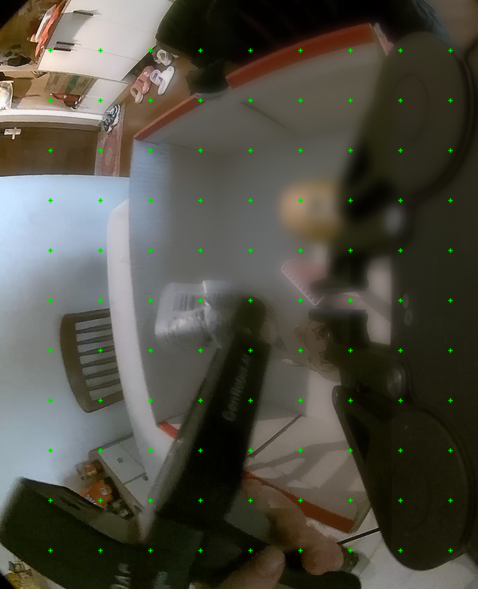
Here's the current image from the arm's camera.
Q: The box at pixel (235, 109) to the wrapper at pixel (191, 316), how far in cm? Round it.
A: 15
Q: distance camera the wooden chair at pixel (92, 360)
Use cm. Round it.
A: 107
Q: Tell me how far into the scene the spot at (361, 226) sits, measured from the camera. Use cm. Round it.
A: 7
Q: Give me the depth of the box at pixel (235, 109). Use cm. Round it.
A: 16
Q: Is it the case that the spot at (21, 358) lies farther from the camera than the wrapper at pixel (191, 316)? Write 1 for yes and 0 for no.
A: 1
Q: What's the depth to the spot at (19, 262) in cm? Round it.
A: 79
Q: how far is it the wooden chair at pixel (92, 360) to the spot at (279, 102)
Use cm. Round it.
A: 124
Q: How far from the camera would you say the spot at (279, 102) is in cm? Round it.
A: 15
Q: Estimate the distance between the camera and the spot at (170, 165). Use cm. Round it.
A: 23
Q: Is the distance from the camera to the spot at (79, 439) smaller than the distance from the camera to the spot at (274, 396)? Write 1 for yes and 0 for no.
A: 0
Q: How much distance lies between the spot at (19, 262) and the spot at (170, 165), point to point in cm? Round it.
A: 102
